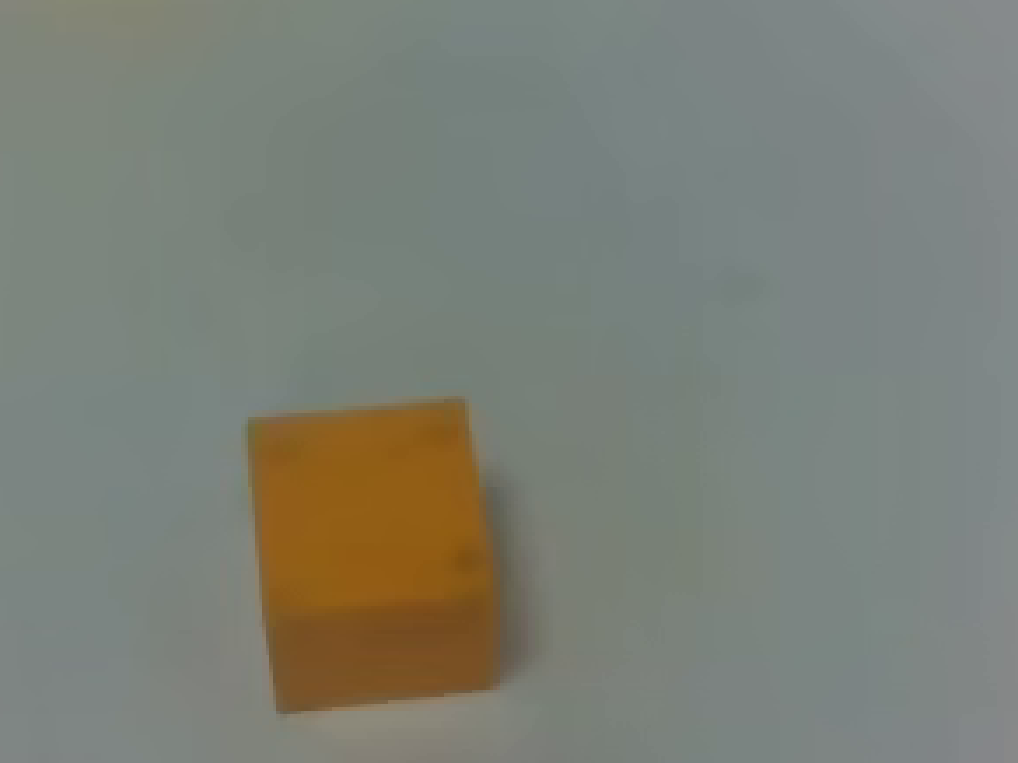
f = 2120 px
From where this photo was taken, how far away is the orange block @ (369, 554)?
35.8 centimetres
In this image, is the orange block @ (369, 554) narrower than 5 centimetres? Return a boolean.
true
